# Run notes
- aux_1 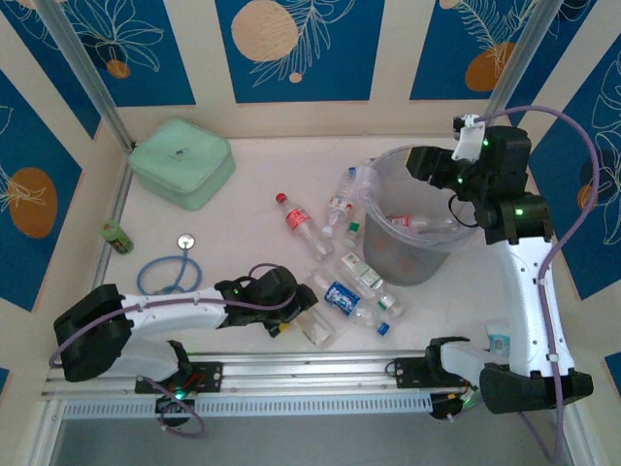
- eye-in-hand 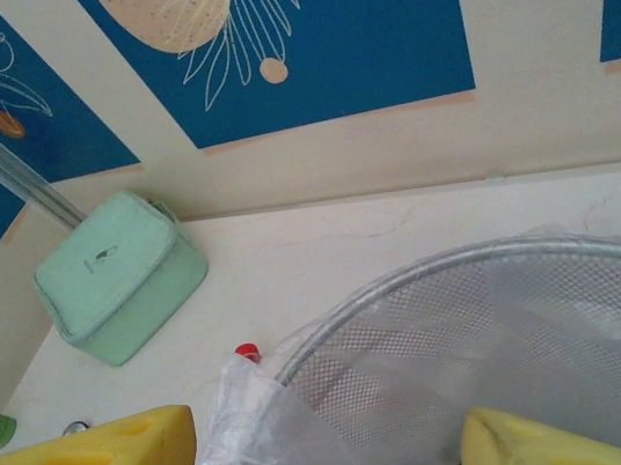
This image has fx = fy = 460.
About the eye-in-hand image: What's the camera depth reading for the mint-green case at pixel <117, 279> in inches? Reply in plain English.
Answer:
Around 26.4 inches.
